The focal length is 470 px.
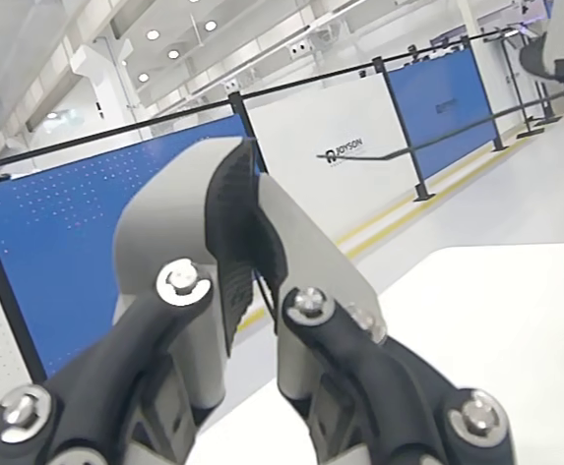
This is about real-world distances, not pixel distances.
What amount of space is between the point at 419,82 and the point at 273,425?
383.1 cm

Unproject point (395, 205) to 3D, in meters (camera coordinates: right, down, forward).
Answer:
(0.848, -0.204, 3.615)

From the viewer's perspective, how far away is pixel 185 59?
23.639 feet

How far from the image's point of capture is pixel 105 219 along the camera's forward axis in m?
1.97

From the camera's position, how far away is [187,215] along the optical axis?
113 mm

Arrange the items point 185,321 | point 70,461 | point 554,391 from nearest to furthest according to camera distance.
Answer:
1. point 70,461
2. point 185,321
3. point 554,391

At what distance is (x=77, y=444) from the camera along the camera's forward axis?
0.07 m

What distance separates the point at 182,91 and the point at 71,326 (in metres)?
6.17

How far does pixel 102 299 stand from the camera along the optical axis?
6.376 feet

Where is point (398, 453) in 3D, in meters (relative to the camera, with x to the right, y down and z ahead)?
(0.017, 0.033, 0.076)

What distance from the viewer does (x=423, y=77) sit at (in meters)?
3.91

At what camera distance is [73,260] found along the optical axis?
1883 mm

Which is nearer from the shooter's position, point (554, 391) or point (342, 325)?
point (342, 325)

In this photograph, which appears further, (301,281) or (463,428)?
(301,281)

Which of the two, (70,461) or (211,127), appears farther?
(211,127)

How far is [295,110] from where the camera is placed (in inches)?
118.16

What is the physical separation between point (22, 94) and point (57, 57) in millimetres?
1113

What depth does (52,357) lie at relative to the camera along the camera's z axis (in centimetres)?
183.2

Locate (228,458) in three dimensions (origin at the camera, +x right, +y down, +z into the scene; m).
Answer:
(-0.055, 0.231, 0.504)

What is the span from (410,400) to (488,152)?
16.013ft

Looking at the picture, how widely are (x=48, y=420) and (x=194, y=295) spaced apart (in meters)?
0.03

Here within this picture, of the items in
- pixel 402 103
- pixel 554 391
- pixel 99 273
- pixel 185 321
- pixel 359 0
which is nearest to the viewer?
pixel 185 321

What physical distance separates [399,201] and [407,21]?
3701 millimetres
